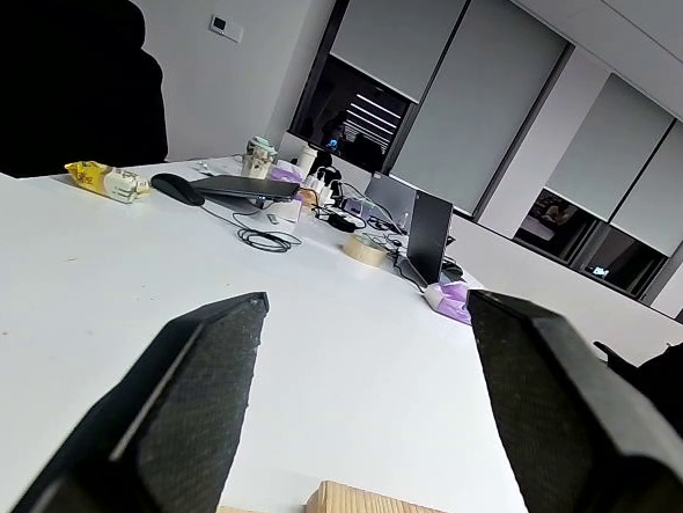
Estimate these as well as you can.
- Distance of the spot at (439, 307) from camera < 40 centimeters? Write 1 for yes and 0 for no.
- 0
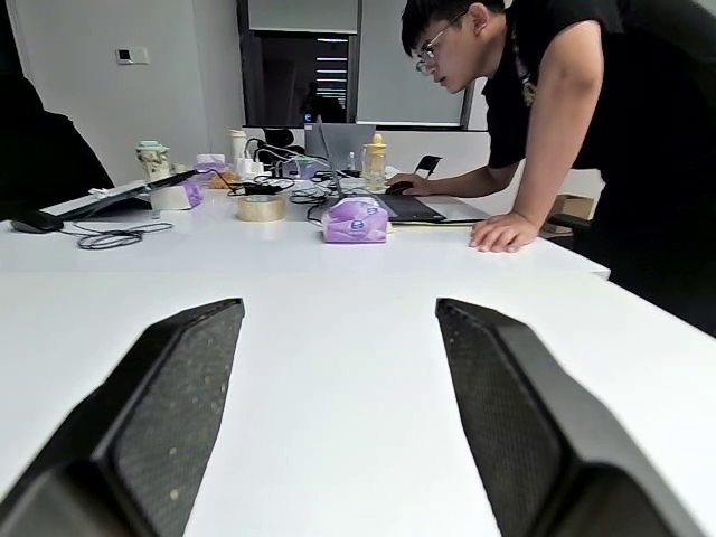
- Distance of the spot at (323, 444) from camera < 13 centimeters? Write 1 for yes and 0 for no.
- 0
